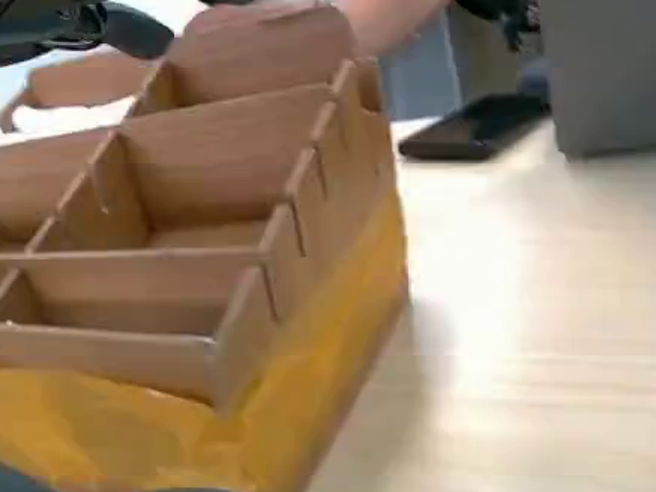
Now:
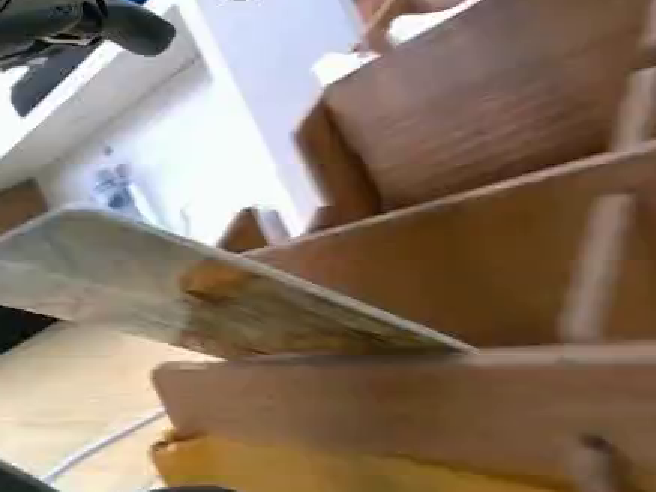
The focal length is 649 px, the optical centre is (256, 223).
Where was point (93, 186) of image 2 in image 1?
out of view
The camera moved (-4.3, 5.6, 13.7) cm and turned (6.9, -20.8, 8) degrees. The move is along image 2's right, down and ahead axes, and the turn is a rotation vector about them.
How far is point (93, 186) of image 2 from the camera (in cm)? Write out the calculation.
In image 1: out of view, so can't triangulate
Depth by eye: about 93.9 cm
